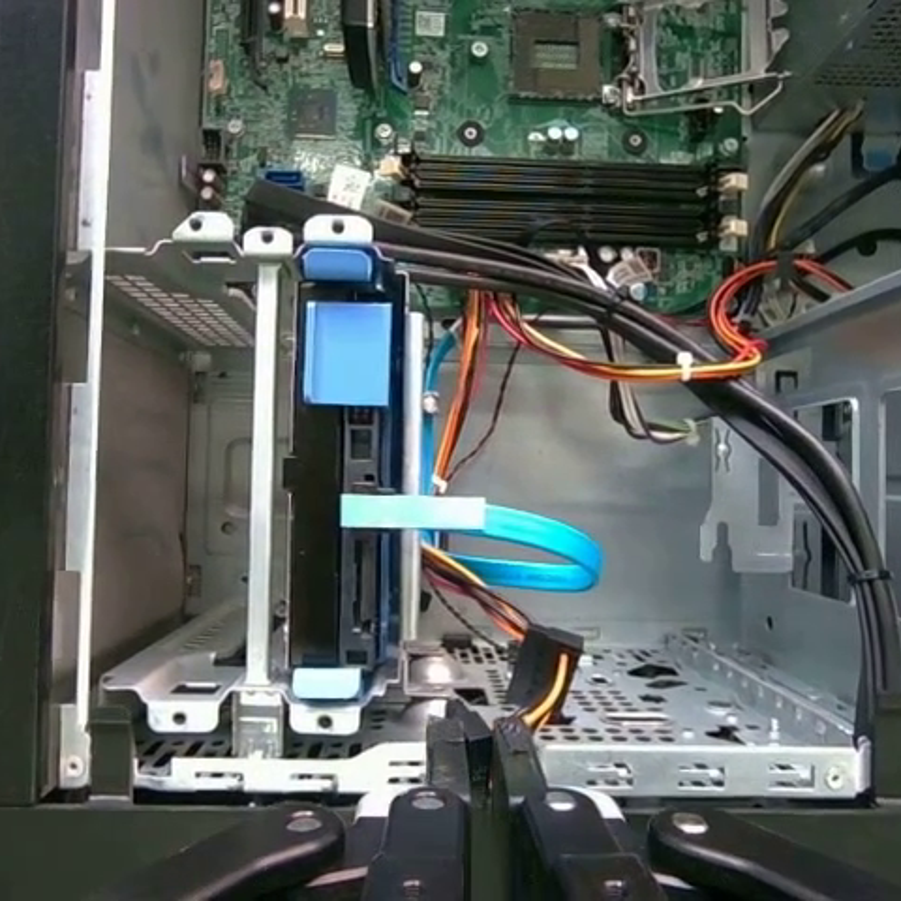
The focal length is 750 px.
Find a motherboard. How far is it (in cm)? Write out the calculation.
Position in the image: (436, 113)
Endpoints: (203, 156), (740, 156)
Apparent size = 740 - 203 = 537 px
True size ≈ 24.0 cm
Distance = focal length × true size / apparent size = 750 × 24.0 / 537 = 33.5 cm
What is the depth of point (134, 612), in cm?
25.7
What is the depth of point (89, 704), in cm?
17.4
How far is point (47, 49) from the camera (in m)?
0.172
